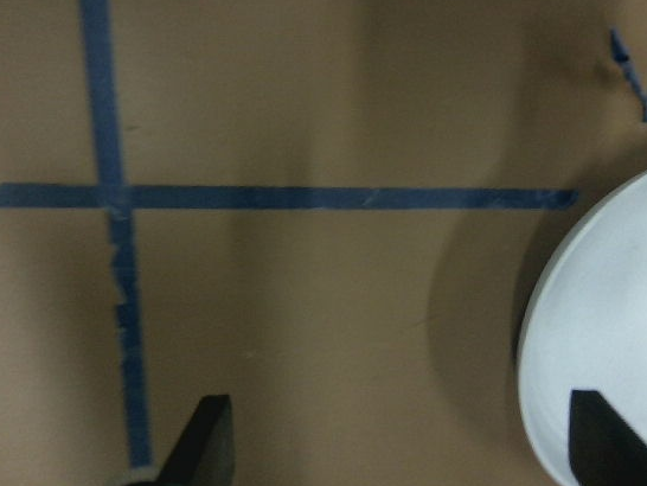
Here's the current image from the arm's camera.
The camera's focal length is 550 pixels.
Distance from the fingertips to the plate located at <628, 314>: 183 mm.
